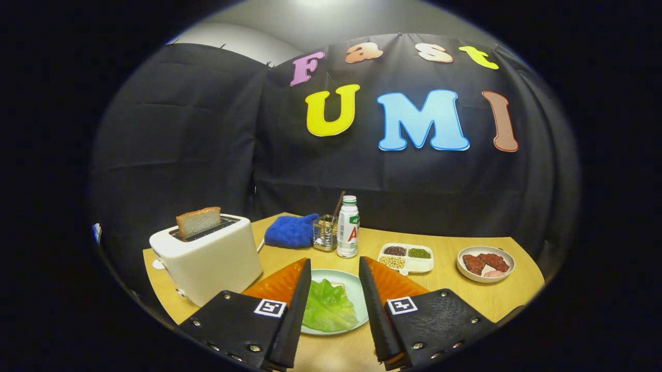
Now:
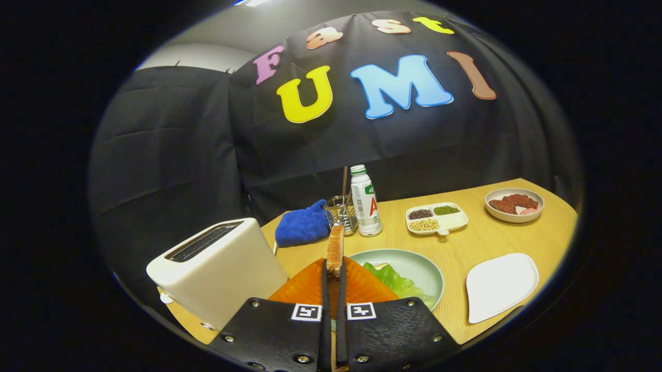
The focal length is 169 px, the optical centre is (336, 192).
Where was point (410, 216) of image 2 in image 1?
[386, 250]
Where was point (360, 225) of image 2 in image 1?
[338, 246]
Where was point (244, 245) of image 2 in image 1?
[235, 240]
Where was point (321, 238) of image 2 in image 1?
[302, 247]
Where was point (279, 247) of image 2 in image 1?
[265, 244]
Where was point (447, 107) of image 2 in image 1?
[460, 154]
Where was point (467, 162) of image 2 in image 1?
[461, 210]
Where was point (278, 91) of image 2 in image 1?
[307, 98]
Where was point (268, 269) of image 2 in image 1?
[247, 264]
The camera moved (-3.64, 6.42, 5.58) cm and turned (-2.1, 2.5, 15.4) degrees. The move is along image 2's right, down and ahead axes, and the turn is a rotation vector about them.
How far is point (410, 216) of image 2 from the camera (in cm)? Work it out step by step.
In image 1: (386, 250)
Lens distortion: too large to triangulate
Depth: about 45.6 cm
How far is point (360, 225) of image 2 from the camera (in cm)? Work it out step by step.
In image 1: (338, 246)
Lens distortion: too large to triangulate
Depth: about 44.3 cm
